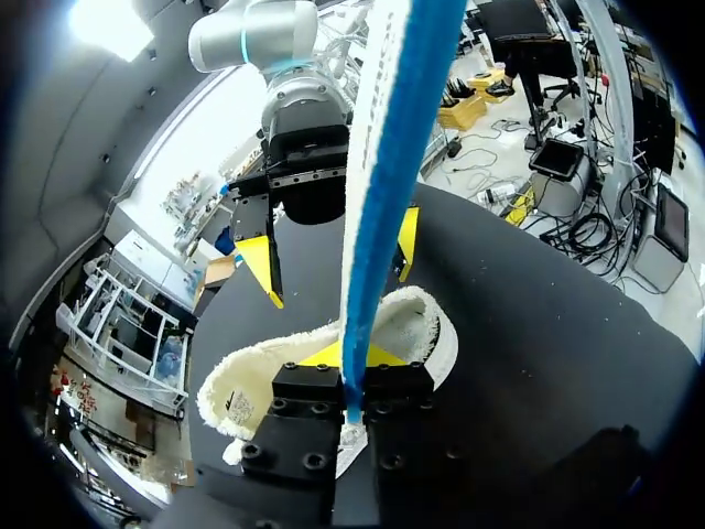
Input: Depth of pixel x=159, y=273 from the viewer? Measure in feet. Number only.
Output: 10
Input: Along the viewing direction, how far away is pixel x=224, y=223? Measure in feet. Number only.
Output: 13
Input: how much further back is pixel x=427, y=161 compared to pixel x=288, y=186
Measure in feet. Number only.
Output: 5
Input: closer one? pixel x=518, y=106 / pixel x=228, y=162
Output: pixel x=518, y=106
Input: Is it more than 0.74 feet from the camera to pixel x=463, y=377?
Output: no
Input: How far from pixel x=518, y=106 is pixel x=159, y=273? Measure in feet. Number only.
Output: 18
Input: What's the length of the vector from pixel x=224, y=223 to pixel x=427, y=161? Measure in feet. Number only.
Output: 13
